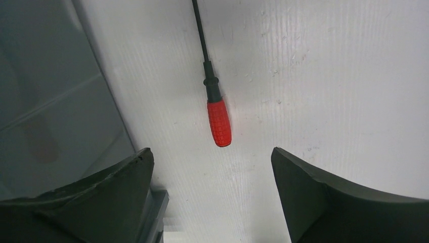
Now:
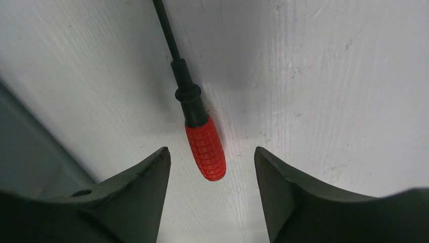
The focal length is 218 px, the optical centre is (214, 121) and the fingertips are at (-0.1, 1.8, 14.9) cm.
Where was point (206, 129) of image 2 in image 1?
[219, 104]
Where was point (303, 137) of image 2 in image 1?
[284, 120]
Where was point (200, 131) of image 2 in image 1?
[215, 105]
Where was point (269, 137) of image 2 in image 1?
[261, 119]
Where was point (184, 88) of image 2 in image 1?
[209, 77]
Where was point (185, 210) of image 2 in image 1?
[198, 186]
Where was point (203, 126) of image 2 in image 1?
[218, 102]
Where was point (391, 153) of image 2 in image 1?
[347, 137]
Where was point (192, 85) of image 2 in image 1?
[214, 77]
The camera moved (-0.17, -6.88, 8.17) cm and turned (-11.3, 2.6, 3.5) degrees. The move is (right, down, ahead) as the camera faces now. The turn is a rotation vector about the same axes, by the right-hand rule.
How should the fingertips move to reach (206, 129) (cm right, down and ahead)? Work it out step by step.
Same point in image 1: (219, 104)
Lens distortion: small
Without the rotation = (219, 104) rotated by (11.3, -2.6, -3.5) degrees = (207, 60)
Parallax in y = 60 − 129 = -69 px
Pixels from centre = 60 − 121 = -61 px
Depth = (focal length × move down − pixels from centre × move ahead) ÷ parallax = (218 × (-6.88) − (-61) × 8.17) ÷ (-69) = (-1499.84 − (-498.37)) ÷ (-69) = -1001.47 ÷ (-69) = 14.5 cm
Right of the camera = (x − centre x) × depth ÷ focal length = (206 − 214) × 14.5 ÷ 218 = -0.5 cm
Down from the camera = (y − centre y) × depth ÷ focal length = (129 − 121) × 14.5 ÷ 218 = 0.5 cm
From the fingertips = (right, down, depth) − fingertips = (-0.5, 0.5, 14.5) − (-0.1, 1.8, 14.9) = (-0.4, -1.3, -0.4) cm
Between the fingers? maybe
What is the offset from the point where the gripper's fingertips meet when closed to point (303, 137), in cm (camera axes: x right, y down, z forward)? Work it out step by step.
Same point in image 1: (284, 120)
Lens distortion: small
Without the rotation = (284, 120) rotated by (11.3, -2.6, -3.5) degrees = (273, 73)
Parallax in y = 73 − 137 = -64 px
Pixels from centre = 73 − 121 = -48 px
Depth = (focal length × move down − pixels from centre × move ahead) ÷ parallax = (218 × (-6.88) − (-48) × 8.17) ÷ (-64) = (-1499.84 − (-392.16)) ÷ (-64) = -1107.68 ÷ (-64) = 17.3 cm
Right of the camera = (x − centre x) × depth ÷ focal length = (303 − 214) × 17.3 ÷ 218 = 7.1 cm
Down from the camera = (y − centre y) × depth ÷ focal length = (137 − 121) × 17.3 ÷ 218 = 1.3 cm
From the fingertips = (right, down, depth) − fingertips = (7.1, 1.3, 17.3) − (-0.1, 1.8, 14.9) = (7.2, -0.5, 2.4) cm
Between the fingers? no
